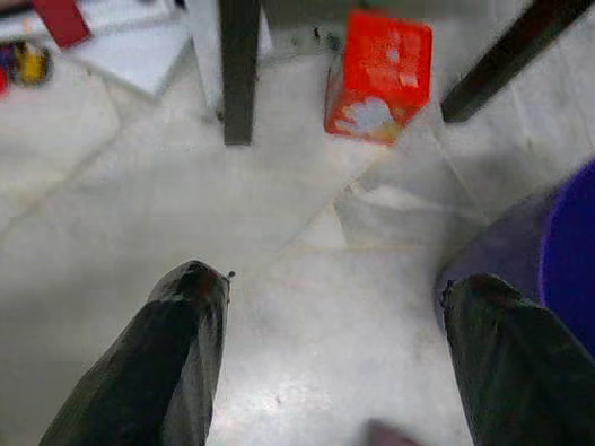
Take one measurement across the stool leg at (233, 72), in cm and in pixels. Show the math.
Physical span ≈ 3.6 cm
Endpoints: (221, 72), (256, 72)
Apparent span = 256 - 221 = 35 px
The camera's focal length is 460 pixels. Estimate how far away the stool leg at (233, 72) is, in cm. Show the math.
Distance = focal length · physical span / apparent span = 460 · 3.6 / 35 = 47.3 cm
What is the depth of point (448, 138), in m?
0.716
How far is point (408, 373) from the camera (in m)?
0.666
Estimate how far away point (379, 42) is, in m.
0.581
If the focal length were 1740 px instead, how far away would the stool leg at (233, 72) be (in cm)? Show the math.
Distance = focal length · physical span / apparent span = 1740 · 3.6 / 35 = 179.0 cm
